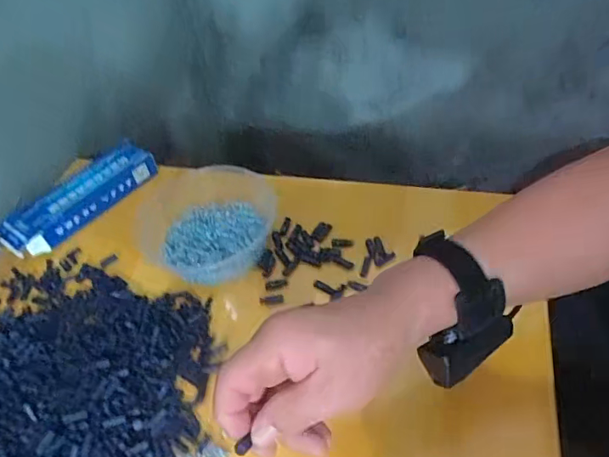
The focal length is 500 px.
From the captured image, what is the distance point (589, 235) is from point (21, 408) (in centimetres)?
45.8

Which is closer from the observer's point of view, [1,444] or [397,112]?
[1,444]

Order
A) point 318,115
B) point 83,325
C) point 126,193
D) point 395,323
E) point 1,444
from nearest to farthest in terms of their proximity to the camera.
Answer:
point 395,323
point 1,444
point 83,325
point 126,193
point 318,115

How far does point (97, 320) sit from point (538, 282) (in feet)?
1.294

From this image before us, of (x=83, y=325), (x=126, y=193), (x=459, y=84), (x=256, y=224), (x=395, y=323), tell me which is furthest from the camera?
(x=459, y=84)

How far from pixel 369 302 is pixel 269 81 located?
68.9 centimetres

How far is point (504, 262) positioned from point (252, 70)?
2.238 feet

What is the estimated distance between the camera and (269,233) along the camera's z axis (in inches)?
21.16

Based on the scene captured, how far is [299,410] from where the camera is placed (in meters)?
0.286

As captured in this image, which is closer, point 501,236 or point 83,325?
point 501,236

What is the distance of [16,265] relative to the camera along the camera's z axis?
555mm

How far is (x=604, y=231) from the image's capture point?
1.075 ft

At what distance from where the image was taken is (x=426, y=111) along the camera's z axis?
91.6cm

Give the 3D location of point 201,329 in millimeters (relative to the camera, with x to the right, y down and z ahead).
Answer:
(-97, 96, 478)

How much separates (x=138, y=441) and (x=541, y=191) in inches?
14.28

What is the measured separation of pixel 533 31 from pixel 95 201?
0.667m

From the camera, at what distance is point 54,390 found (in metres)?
0.425

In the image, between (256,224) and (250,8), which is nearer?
(256,224)

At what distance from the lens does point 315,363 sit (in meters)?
0.286

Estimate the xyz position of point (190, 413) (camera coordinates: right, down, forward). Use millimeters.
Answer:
(-96, 156, 426)

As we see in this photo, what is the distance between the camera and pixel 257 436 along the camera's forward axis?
29.3 cm

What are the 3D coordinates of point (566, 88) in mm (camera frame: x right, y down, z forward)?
(427, -228, 797)

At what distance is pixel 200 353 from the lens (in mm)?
461
